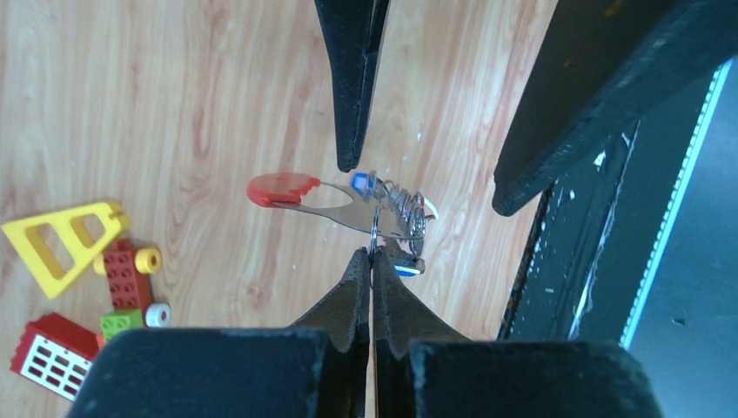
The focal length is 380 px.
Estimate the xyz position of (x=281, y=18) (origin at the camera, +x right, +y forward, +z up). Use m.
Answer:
(-0.094, 0.374, 0.194)

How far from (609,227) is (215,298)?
0.435 metres

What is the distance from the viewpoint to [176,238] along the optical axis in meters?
0.418

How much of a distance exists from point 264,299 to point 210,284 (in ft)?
0.210

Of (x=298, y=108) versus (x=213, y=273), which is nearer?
(x=298, y=108)

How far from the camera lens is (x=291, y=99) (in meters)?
0.387

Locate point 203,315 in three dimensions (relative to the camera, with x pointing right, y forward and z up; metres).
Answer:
(-0.199, 0.432, -0.119)

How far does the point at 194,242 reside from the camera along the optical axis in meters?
0.418

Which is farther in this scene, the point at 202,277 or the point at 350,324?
the point at 202,277

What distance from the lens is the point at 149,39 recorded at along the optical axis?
38.4 cm

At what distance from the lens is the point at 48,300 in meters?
0.439

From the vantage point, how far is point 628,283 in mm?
397

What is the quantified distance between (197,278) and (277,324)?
105 mm

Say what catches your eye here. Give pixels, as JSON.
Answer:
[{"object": "keyring", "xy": [384, 213]}]

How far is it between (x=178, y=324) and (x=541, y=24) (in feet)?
1.661

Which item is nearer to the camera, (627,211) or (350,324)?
(350,324)

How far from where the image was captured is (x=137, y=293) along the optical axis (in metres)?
0.401

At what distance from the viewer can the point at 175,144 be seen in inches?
15.78
